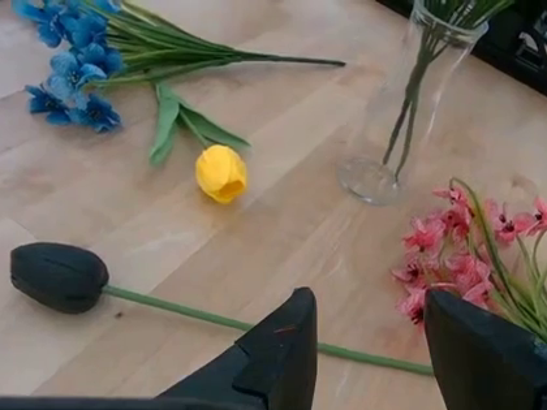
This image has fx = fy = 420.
Prompt: Estimate the width of the yellow flower: is it below 6 cm?
1) Yes
2) No
Response: 1

Prompt: Is the blue bloom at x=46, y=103 found to the left or right of the yellow flower in this wrist-cam image?
1) left
2) right
Response: 1

Prompt: In the image, does the dark bud appear up or down from the blue bloom?
1) down
2) up
Response: 1

Prompt: Relative position in the image: is the dark bud right or left of the yellow flower?
1) right
2) left
Response: 2

